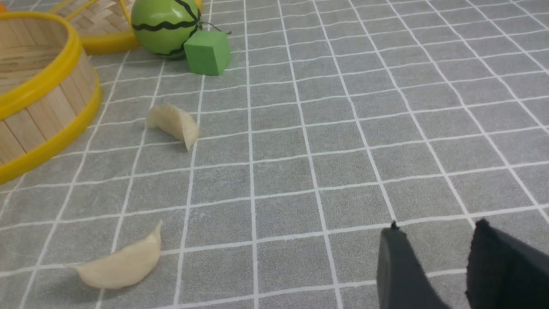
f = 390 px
far object pixel (x=450, y=288) vs pixel (x=220, y=190) = Pixel (x=220, y=190)
pixel (x=241, y=219) observed depth = 27.8cm
pixel (x=450, y=288) ↔ the steamer at (x=40, y=111) distance = 33.3cm
